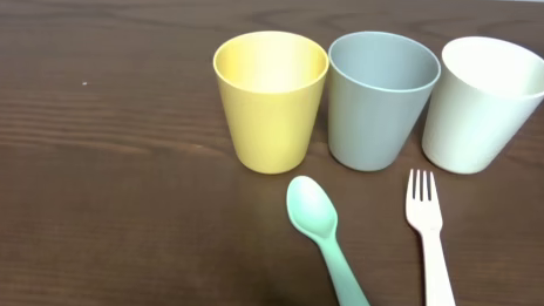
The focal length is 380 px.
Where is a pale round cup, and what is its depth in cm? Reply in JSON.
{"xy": [496, 109], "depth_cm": 24.7}
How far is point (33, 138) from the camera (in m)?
0.310
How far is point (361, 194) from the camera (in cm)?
28.9
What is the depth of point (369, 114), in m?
0.253
